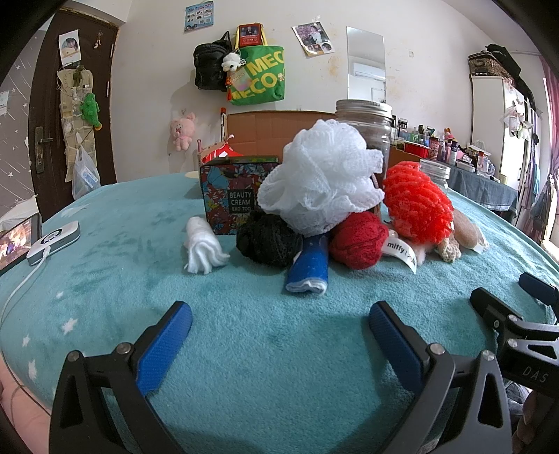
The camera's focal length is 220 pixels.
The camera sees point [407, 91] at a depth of 1084 millimetres.
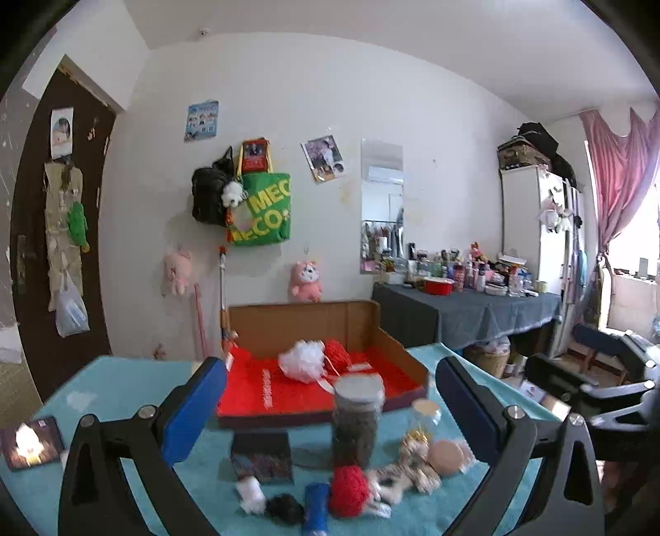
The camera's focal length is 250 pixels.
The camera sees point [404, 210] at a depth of 1554 millimetres.
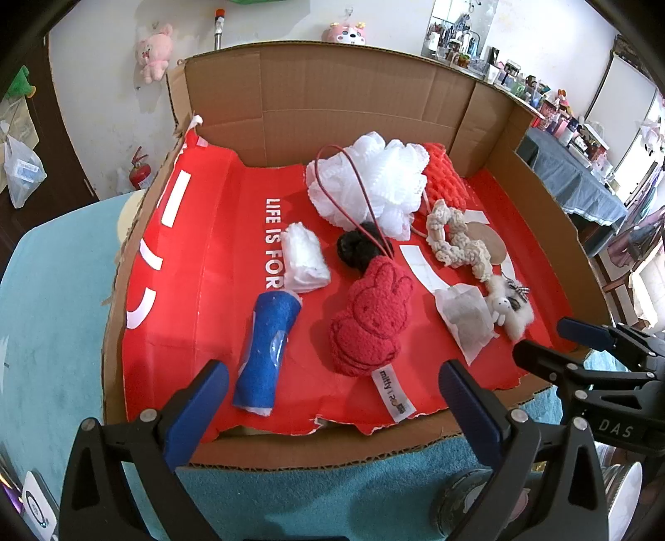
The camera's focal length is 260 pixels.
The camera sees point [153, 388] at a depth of 106 millimetres.
